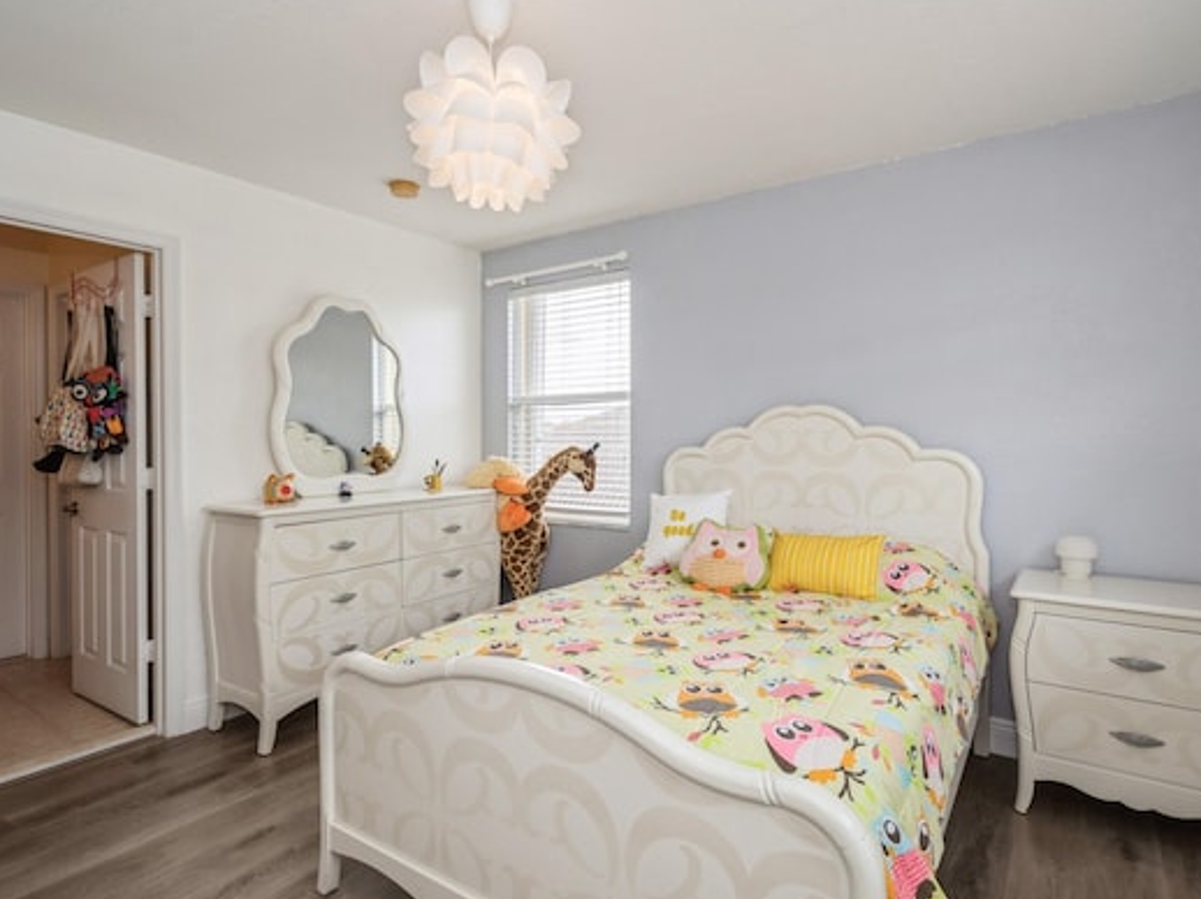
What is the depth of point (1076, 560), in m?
2.438
